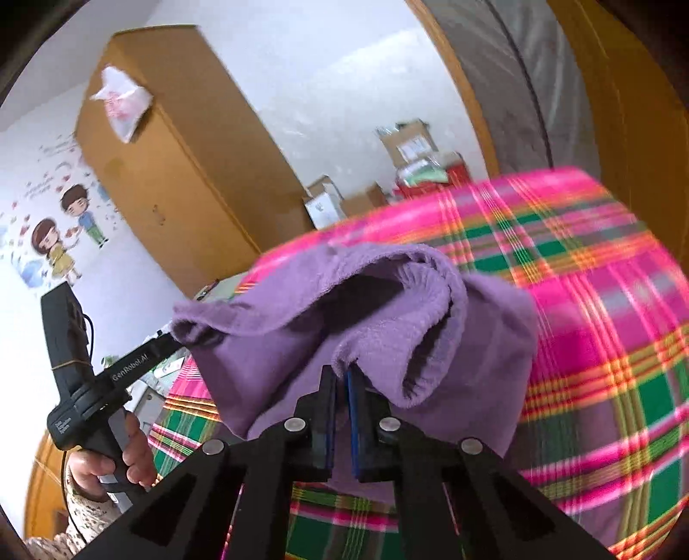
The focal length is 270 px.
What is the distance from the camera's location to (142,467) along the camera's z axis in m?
0.14

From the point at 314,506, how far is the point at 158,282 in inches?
65.42

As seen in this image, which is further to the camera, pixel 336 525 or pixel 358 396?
pixel 336 525

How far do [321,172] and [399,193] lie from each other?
424 mm

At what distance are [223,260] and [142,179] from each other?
23.66 inches

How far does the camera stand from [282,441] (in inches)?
2.69

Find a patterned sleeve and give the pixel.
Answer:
(82, 512)

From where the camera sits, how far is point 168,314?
4.610 feet

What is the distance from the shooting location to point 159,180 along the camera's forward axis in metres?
0.86

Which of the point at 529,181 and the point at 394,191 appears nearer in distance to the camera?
the point at 529,181

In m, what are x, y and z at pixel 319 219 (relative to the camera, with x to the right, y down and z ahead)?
(-0.119, -0.432, 1.328)

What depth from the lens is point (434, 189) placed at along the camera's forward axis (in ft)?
2.98

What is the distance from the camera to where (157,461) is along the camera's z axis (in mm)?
279

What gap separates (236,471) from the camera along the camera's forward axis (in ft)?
0.20

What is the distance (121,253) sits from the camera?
1.14 m

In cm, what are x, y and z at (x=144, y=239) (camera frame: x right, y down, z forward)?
(-116.4, -37.1, 120.2)

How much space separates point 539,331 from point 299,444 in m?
0.21

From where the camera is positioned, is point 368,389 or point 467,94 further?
point 467,94
